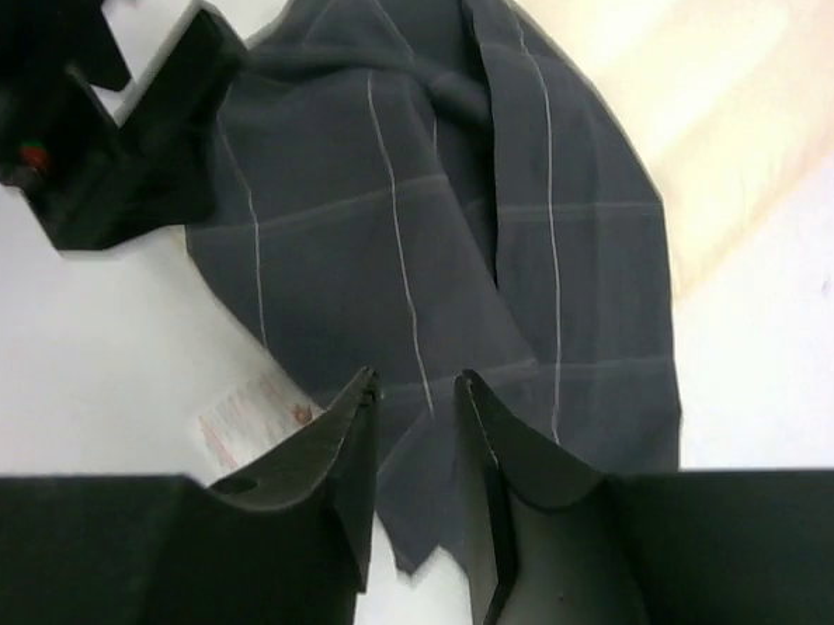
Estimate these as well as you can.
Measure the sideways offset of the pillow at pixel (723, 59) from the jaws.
Right 7.7 inches.
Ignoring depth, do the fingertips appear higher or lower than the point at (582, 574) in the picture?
Higher.
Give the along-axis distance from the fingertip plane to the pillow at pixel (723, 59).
10.3 inches.
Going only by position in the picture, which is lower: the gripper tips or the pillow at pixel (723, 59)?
The gripper tips.
